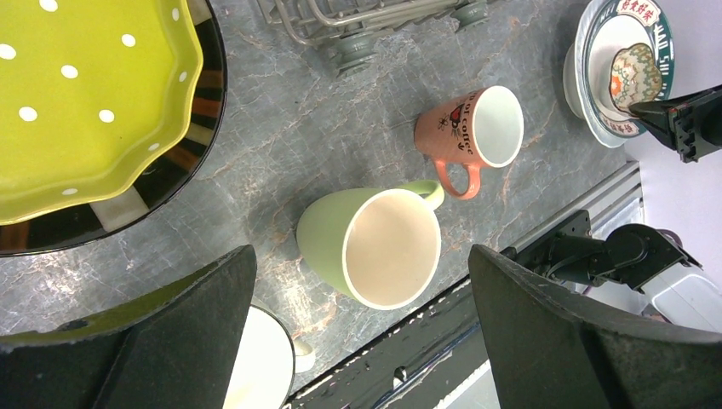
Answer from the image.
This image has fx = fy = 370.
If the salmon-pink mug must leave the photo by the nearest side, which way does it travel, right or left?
right

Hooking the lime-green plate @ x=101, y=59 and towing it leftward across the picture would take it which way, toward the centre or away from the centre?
away from the centre

